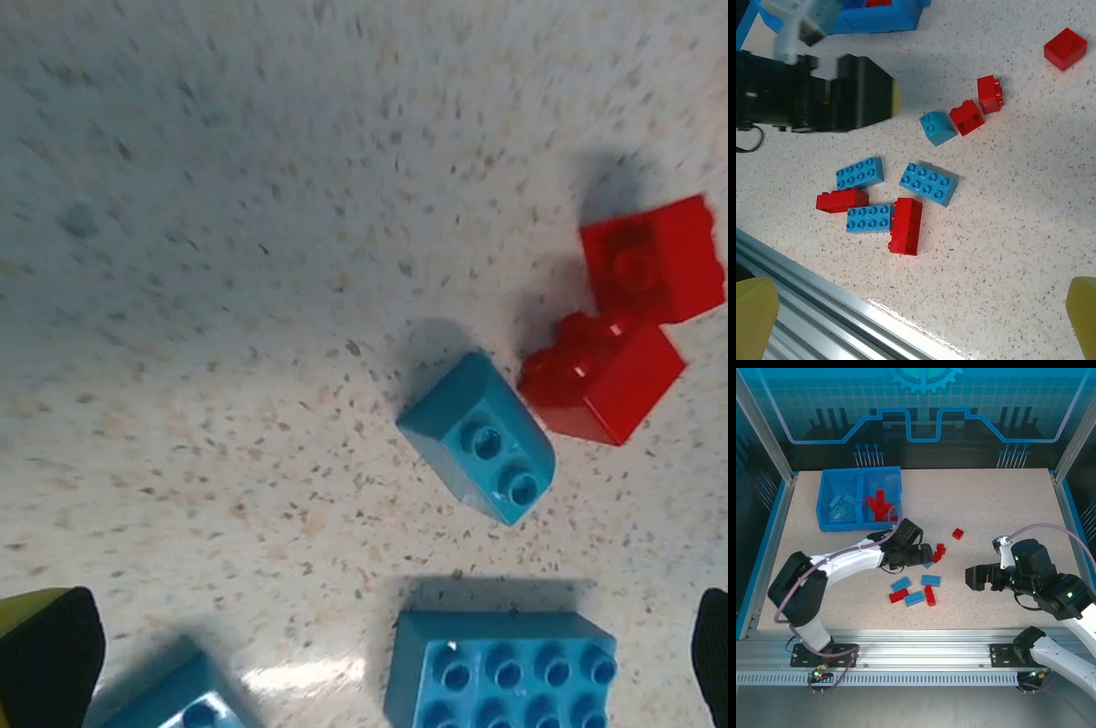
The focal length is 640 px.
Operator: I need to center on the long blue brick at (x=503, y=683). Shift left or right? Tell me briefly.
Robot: right
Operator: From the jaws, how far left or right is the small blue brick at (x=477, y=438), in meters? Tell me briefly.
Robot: 0.02m right or so.
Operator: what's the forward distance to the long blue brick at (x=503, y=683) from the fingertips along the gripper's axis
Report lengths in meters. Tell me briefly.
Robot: Approximately 0.05m.
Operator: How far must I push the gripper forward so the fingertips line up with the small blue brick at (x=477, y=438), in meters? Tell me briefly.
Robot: Roughly 0.06m ahead of the tips.
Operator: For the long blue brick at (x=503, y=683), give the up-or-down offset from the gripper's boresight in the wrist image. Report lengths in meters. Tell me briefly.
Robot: Go 0.08m down.
